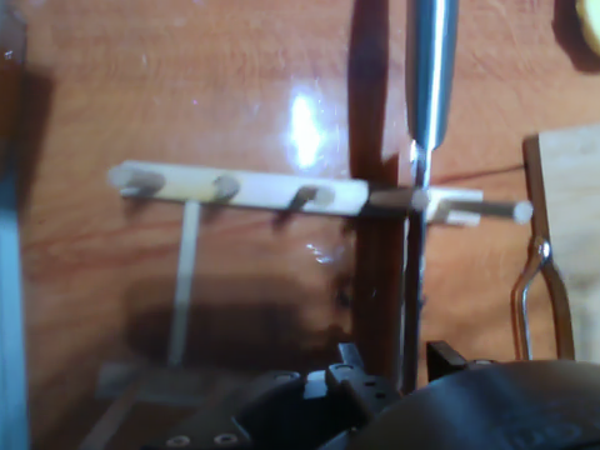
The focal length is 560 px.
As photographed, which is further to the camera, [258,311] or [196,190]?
[258,311]

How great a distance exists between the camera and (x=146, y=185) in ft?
1.024

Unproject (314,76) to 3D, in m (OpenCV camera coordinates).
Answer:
(0.009, -0.091, 0.347)

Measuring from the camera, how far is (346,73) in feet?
1.143

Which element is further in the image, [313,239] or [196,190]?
[313,239]

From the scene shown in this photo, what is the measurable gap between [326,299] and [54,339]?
0.166m

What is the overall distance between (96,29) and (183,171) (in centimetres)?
10.0

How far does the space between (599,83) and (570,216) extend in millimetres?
91

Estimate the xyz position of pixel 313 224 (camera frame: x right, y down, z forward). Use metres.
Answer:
(0.008, 0.000, 0.349)

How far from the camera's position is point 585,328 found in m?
0.344

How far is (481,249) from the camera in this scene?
1.170 ft

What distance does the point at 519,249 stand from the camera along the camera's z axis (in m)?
0.358

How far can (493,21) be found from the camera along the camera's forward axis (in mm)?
355

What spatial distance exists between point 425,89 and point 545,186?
13.6cm

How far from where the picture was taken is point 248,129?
1.130 feet

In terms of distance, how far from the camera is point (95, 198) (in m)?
0.339

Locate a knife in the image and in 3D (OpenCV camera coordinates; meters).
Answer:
[428,86], at (0.056, -0.060, 0.248)
